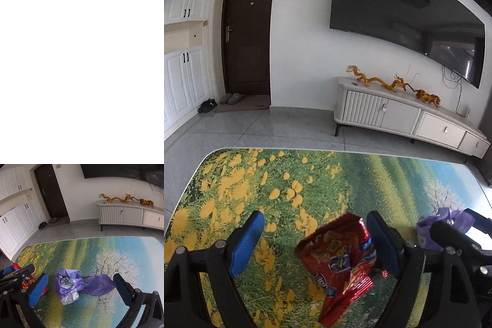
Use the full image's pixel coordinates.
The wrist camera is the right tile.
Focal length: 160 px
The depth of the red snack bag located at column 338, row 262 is 8.5 centimeters.
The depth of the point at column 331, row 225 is 8.6 centimeters.
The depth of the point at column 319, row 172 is 20.8 centimeters.
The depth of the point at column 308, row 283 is 10.4 centimeters.
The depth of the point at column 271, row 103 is 132.0 centimeters.
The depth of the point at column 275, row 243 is 12.9 centimeters.
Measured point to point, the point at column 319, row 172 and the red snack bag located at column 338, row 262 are 13.5 centimeters apart.
